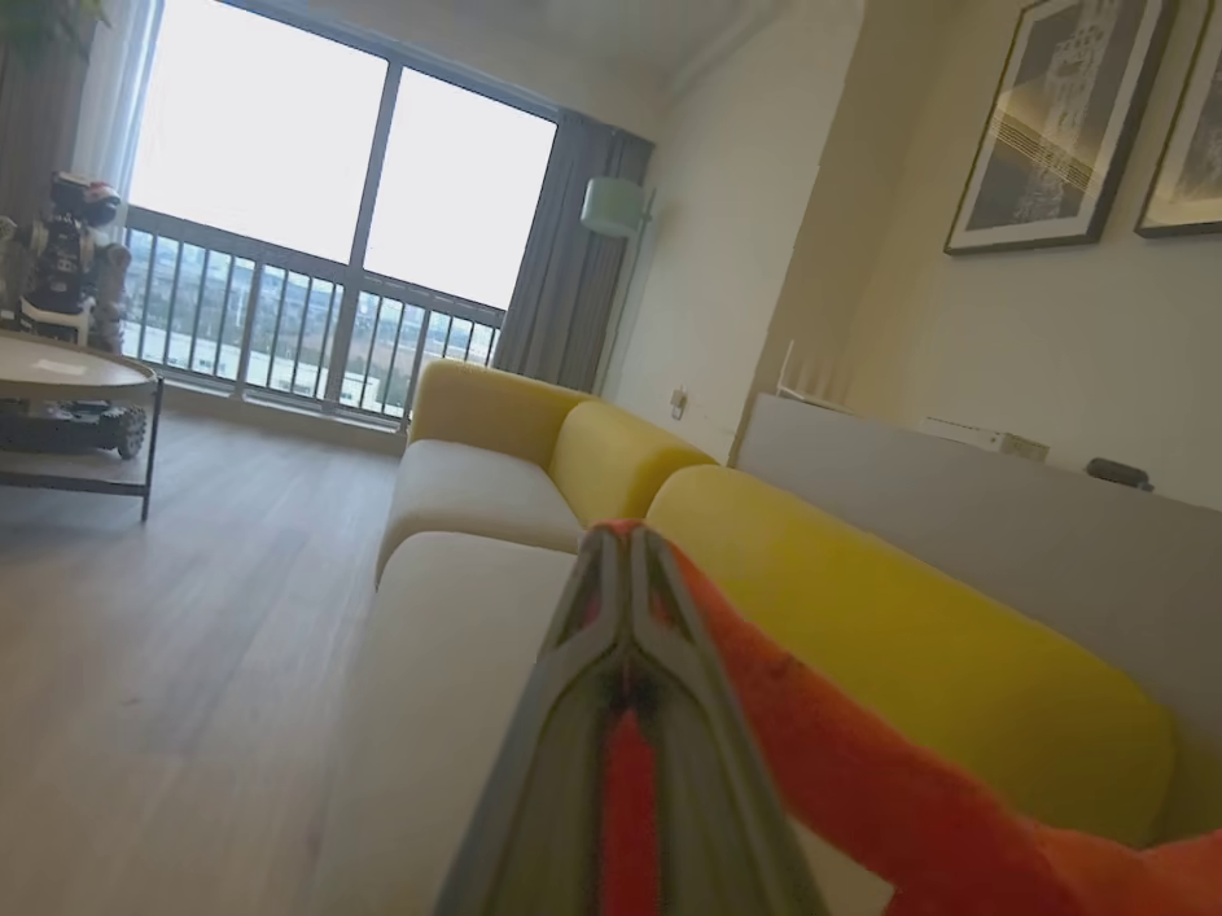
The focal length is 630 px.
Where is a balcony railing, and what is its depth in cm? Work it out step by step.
Pixel: (253, 315)
Edges: (279, 398), (318, 258)
Apparent span = √((318 − 279)² + (398 − 258)²) = 145 px
Actual span ≈ 73.4 cm
Distance from the camera = focal length × actual span ÷ apparent span = 630 × 73.4 ÷ 145 = 318.9 cm
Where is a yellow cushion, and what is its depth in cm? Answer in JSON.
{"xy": [973, 678], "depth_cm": 70.7}
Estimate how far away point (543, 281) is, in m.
3.342
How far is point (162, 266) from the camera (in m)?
2.954
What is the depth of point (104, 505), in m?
1.870
